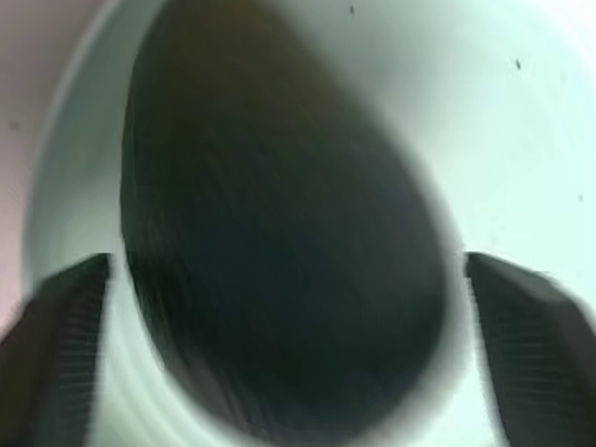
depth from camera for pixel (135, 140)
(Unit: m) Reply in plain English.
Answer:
0.141 meters or so.
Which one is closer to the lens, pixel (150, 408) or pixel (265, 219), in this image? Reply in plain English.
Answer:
Pixel (265, 219) is closer to the camera.
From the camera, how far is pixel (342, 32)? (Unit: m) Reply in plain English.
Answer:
Approximately 0.172 meters.
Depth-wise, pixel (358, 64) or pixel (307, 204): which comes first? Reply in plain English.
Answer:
Pixel (307, 204).
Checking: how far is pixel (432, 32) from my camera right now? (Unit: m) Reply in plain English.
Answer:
That's 0.181 meters.
